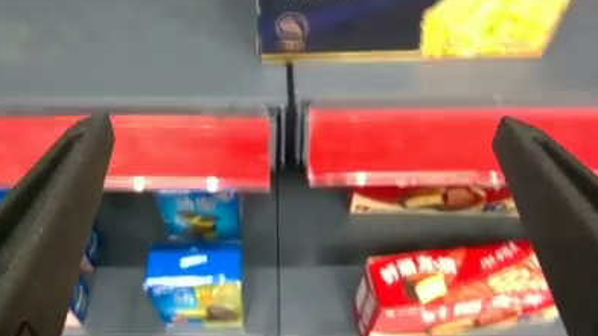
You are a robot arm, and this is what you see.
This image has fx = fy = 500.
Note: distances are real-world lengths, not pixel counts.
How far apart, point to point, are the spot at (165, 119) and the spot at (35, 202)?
Around 170 millimetres, point to point.

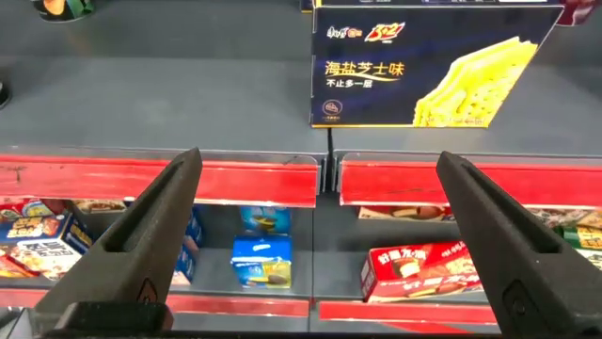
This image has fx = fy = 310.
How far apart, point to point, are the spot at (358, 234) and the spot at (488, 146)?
Around 420 millimetres, point to point.

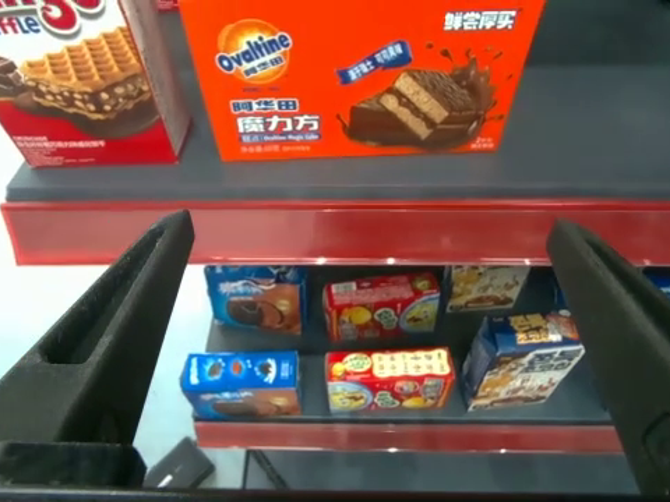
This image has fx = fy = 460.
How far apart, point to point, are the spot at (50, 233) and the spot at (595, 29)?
Around 433 millimetres, point to point.

